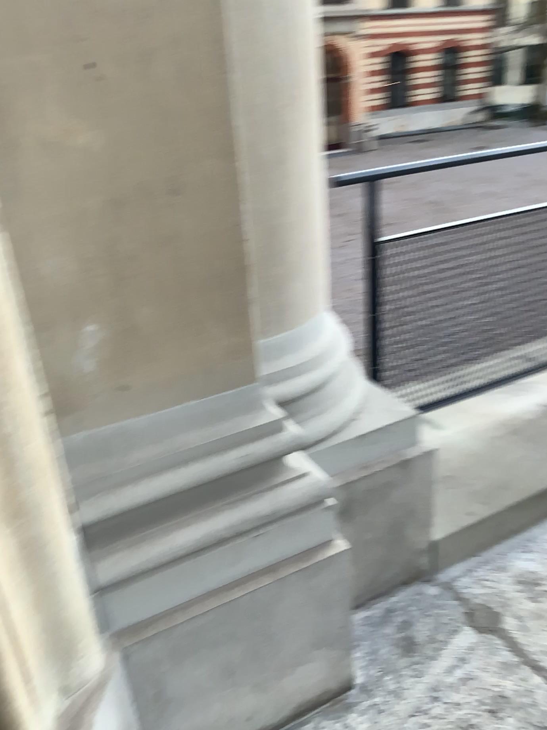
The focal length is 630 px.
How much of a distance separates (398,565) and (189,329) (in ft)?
3.49

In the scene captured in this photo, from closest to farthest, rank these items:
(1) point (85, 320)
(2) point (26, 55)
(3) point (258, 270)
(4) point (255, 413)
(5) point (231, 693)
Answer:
(2) point (26, 55) → (1) point (85, 320) → (3) point (258, 270) → (4) point (255, 413) → (5) point (231, 693)

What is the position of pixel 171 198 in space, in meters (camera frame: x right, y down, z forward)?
(-0.18, -0.29, 1.12)

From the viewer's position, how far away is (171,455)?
1.27m

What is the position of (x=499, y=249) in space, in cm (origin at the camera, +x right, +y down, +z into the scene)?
(78, -40, 218)

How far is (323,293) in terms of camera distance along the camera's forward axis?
5.22 feet

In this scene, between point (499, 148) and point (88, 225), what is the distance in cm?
143

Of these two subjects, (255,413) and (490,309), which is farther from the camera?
(490,309)

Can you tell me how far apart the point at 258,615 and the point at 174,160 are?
97 centimetres

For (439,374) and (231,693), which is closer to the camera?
(231,693)

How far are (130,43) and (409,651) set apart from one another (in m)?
1.61

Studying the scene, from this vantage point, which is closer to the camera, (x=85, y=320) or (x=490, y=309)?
(x=85, y=320)

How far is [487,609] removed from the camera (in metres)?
1.85

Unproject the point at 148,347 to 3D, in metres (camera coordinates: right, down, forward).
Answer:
(-0.24, -0.03, 1.21)

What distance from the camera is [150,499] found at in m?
1.27

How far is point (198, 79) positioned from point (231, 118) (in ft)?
0.27

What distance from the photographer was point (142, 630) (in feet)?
4.19

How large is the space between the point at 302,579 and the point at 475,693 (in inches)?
23.8

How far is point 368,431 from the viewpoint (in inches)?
66.2

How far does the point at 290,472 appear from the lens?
139 centimetres

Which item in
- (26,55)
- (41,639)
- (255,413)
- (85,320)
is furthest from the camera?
(255,413)

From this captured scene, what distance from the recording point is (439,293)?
6.95 feet

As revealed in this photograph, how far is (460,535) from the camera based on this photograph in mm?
1965
